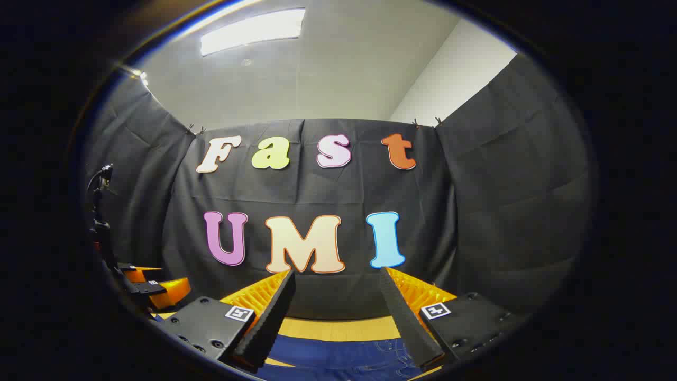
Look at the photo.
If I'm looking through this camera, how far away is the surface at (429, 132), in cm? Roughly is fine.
Maybe 109 cm.
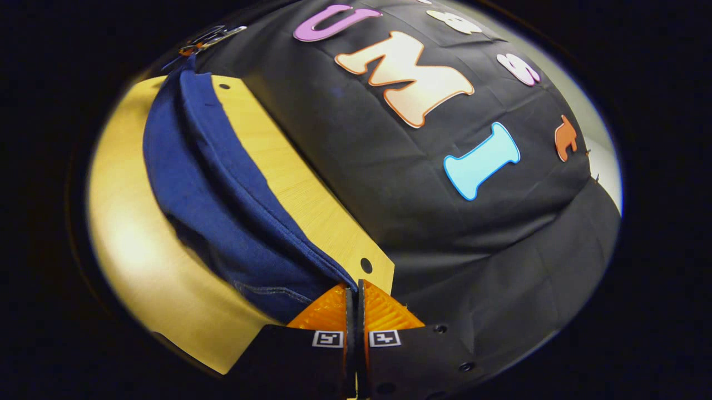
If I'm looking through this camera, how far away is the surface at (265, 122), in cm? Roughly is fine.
Maybe 44 cm.
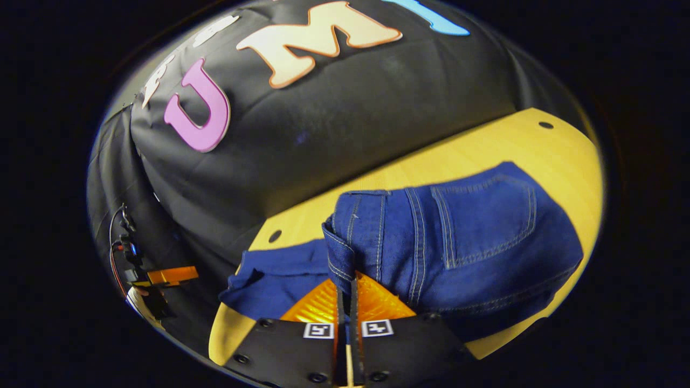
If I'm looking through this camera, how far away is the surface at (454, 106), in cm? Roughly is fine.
Maybe 30 cm.
